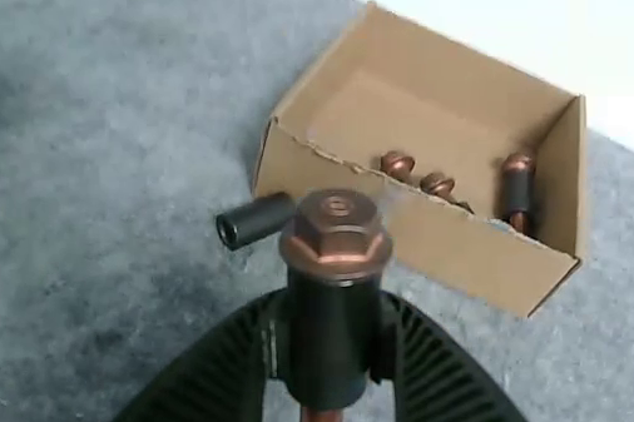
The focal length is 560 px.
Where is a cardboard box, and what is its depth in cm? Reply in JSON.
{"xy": [392, 84], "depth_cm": 38.9}
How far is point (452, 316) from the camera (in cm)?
26.7
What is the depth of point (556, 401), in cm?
25.2
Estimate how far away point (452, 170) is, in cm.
34.4
